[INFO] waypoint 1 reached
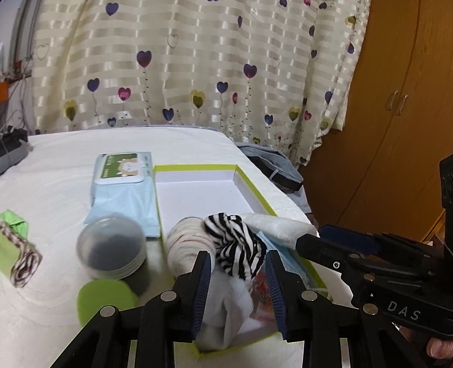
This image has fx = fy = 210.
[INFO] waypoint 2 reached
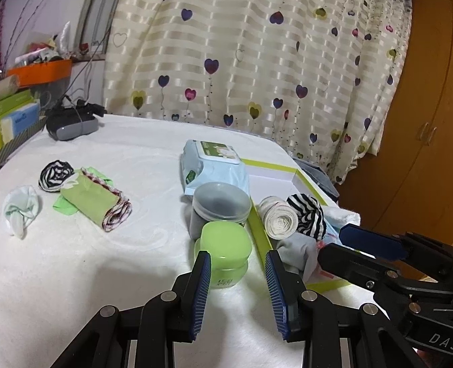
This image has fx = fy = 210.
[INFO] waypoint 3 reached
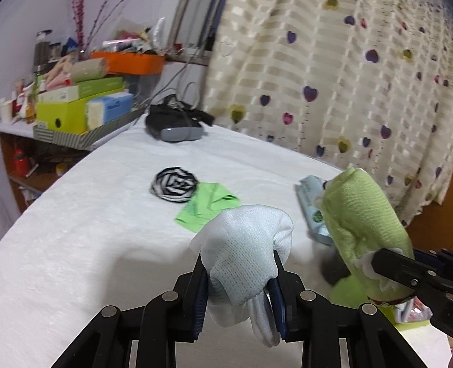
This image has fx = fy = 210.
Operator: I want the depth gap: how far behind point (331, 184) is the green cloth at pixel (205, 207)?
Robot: around 16.2 cm
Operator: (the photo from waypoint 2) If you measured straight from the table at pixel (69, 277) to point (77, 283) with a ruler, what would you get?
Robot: around 1.2 cm
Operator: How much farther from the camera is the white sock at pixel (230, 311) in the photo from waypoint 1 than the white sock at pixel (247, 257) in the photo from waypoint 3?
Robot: 5.3 cm
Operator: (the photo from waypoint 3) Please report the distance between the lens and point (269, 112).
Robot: around 73.4 cm
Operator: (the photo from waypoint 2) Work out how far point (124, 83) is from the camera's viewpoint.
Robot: around 60.4 cm
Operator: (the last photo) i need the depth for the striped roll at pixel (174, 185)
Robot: around 30.8 cm
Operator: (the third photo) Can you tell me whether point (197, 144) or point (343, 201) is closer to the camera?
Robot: point (343, 201)
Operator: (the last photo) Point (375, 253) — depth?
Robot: around 11.2 cm
